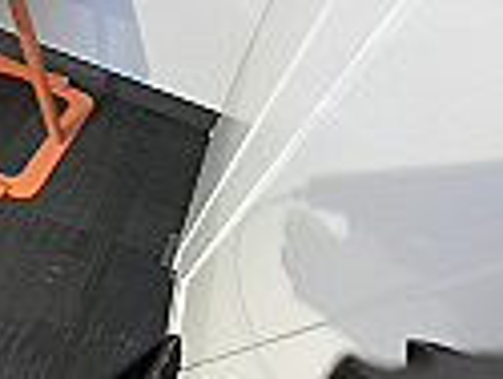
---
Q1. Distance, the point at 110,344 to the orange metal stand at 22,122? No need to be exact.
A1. About 71 cm.

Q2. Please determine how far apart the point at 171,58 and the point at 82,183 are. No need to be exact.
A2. About 47 cm.

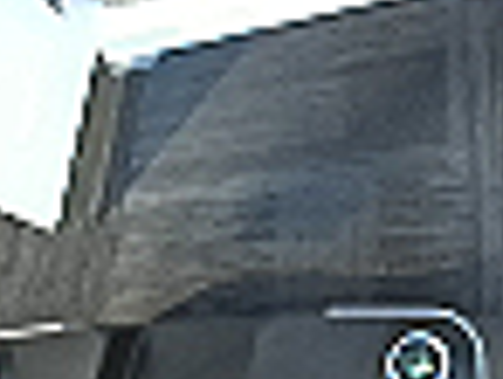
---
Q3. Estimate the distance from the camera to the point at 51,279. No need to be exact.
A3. About 118 cm.

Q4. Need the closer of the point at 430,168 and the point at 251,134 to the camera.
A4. The point at 430,168.

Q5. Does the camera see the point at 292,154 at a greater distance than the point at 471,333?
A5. Yes.

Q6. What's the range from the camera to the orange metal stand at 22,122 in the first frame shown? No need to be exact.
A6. About 106 cm.

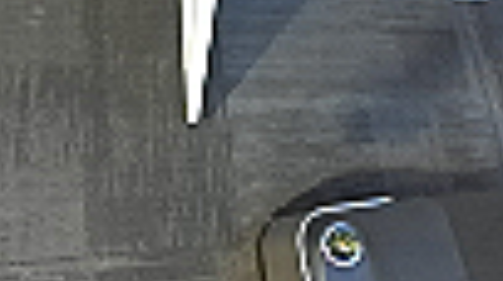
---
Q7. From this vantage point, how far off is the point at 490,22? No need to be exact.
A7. About 117 cm.

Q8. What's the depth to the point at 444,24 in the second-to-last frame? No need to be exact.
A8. About 99 cm.

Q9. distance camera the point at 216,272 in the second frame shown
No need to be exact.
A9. About 101 cm.

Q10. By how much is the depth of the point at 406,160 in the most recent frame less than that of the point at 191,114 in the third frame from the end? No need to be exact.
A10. 33 cm.

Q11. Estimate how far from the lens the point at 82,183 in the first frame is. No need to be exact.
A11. About 103 cm.

